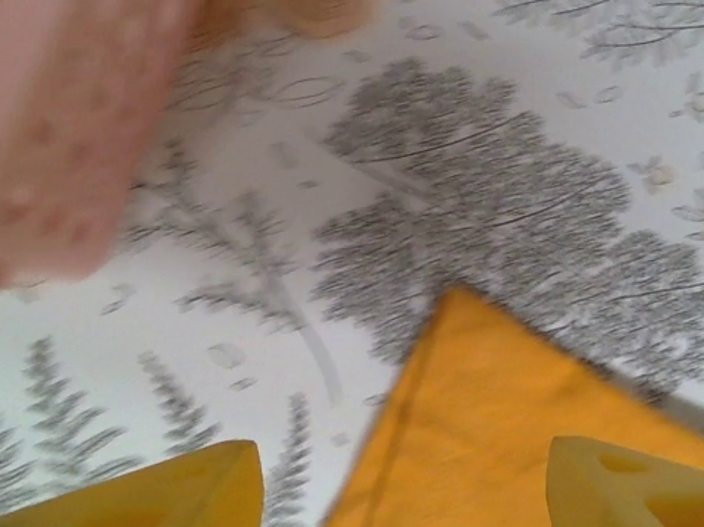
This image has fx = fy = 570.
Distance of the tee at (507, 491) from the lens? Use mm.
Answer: 156
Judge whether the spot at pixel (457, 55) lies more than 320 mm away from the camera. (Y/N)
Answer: N.
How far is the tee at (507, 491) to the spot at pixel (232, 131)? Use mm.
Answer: 129
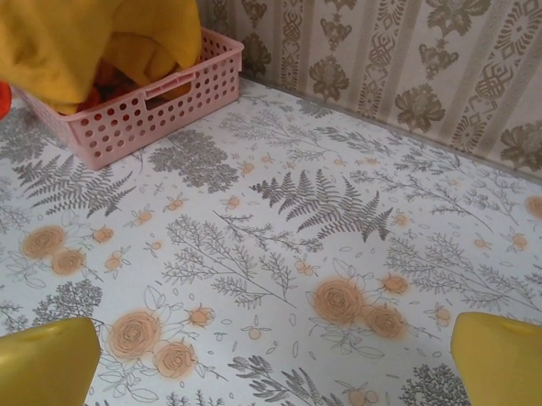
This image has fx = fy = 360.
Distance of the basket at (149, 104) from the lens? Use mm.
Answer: 428
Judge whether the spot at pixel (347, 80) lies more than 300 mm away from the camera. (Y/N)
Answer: Y.
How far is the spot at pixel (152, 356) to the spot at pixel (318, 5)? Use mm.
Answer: 469
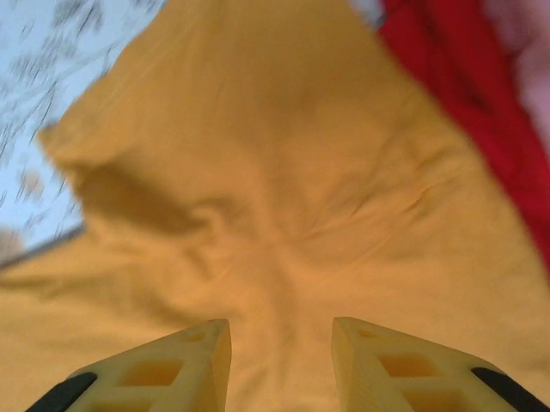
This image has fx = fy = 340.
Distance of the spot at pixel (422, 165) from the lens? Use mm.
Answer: 174
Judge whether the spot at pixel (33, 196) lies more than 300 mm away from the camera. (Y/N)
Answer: N.
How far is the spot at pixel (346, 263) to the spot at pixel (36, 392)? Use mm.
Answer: 216
